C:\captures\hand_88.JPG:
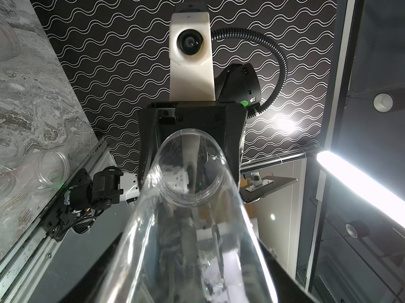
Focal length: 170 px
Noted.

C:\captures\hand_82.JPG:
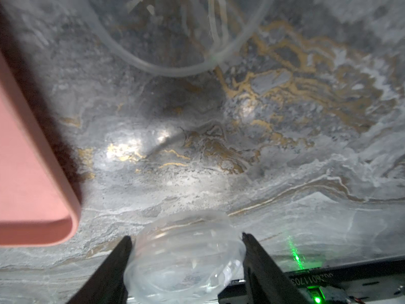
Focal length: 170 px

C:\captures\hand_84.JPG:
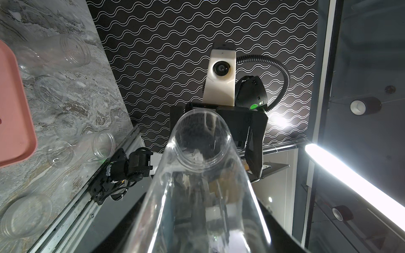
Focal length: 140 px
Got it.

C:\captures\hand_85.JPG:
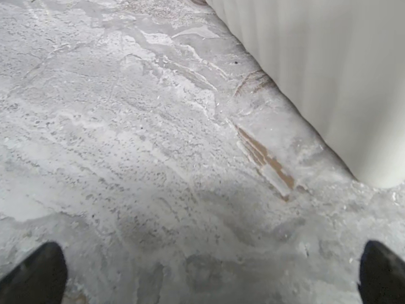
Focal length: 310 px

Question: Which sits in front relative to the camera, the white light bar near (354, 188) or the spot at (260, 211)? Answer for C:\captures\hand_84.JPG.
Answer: the spot at (260, 211)

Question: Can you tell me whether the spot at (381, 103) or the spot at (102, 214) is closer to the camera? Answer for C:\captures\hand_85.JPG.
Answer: the spot at (381, 103)

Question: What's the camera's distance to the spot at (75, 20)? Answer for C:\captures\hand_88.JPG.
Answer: 505 mm

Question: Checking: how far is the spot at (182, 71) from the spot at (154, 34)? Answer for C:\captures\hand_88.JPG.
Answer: 517 mm

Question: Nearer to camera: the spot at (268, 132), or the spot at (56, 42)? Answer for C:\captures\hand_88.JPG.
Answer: the spot at (56, 42)

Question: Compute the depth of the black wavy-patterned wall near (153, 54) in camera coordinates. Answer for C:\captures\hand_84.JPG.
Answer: 648 mm

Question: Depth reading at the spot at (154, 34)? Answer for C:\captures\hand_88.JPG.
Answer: 554 mm

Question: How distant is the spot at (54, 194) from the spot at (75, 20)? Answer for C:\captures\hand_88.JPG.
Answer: 504 mm

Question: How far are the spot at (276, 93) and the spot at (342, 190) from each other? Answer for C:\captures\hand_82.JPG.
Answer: 86 mm

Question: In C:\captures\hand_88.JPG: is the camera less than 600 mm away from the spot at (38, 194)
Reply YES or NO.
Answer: YES

